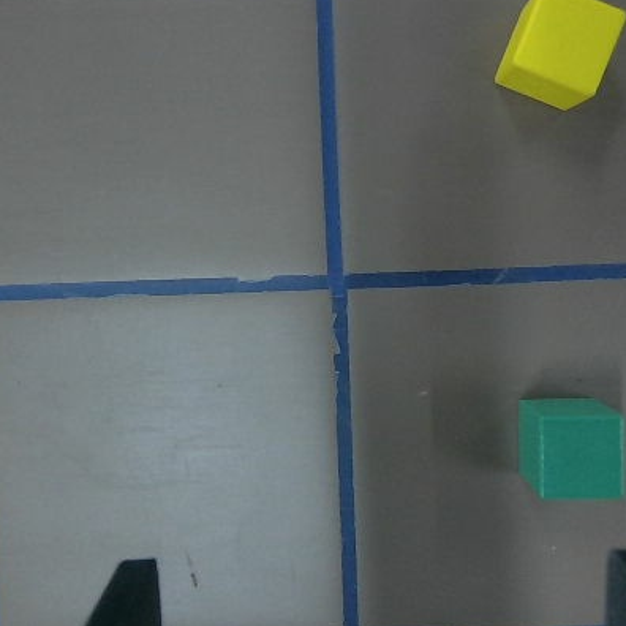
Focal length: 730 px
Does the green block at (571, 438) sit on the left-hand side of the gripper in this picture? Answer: no
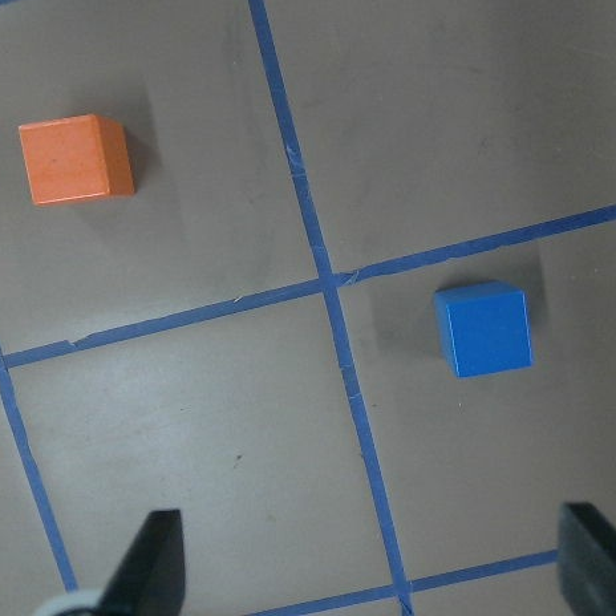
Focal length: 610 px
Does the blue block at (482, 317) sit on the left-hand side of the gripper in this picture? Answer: no
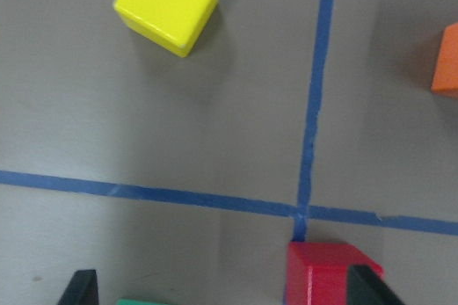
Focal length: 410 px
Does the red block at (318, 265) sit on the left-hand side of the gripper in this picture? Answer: no
